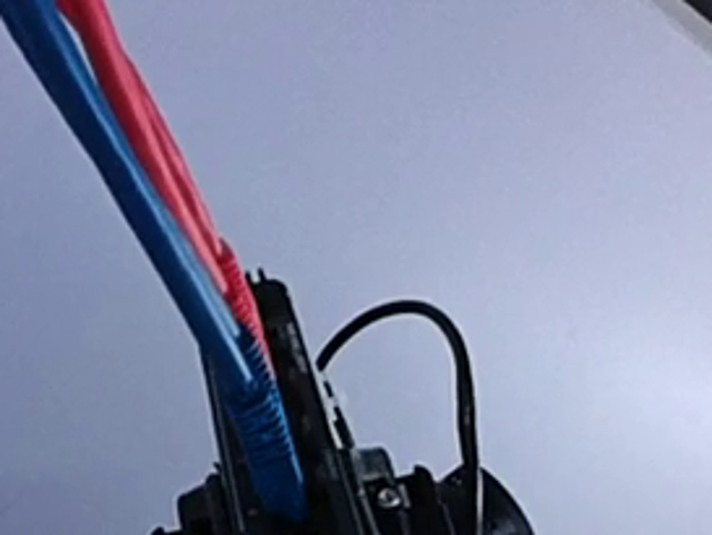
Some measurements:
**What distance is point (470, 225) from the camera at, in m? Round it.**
0.74 metres.

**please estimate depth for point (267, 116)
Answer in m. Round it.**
0.74 metres.

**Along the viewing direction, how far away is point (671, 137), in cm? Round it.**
79 centimetres.

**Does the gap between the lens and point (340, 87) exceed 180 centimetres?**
Nope.

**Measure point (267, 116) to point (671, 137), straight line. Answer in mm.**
371 millimetres.

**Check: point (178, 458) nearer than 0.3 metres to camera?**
Nope.

